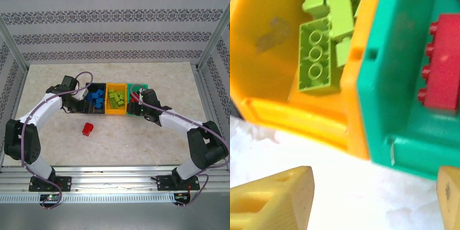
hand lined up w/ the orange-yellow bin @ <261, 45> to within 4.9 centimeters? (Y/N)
N.
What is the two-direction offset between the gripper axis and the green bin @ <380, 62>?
0.3 centimeters to the right, 3.4 centimeters up.
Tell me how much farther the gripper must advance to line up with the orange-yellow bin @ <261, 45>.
12.0 centimeters.
